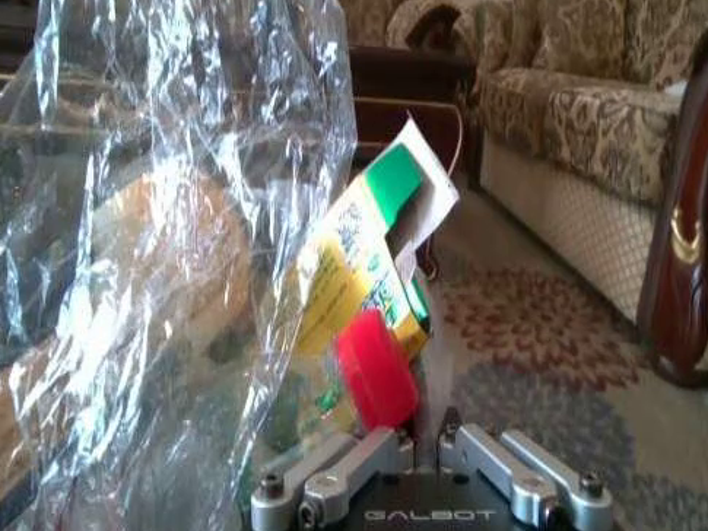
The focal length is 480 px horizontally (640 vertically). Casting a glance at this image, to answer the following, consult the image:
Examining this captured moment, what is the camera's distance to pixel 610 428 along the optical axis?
3.115 feet

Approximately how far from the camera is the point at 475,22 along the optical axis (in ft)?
7.219

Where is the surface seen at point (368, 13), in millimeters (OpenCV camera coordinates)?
(95, -1169, 2941)

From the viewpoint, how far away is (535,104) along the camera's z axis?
1.648m

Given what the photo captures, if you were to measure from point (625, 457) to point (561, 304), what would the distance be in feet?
1.804

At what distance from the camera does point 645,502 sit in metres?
0.793

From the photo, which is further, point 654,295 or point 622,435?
point 654,295

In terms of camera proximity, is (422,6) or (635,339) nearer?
(635,339)

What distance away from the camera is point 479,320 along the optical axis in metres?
1.292

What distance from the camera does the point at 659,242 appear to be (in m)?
1.104

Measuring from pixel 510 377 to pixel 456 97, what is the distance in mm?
605

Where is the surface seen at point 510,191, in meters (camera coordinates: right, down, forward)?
(0.646, -0.228, 1.918)

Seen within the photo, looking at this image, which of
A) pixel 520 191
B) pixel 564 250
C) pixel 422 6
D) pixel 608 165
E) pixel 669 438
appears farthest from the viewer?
pixel 422 6

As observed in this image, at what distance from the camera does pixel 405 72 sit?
1.306m

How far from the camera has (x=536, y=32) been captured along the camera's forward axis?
204.9 cm

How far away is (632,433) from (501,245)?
2.873 feet

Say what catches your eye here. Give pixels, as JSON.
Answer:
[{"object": "clear bag liner", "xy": [139, 199]}, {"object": "red cap", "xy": [377, 368]}]

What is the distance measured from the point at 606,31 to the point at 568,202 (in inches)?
34.09
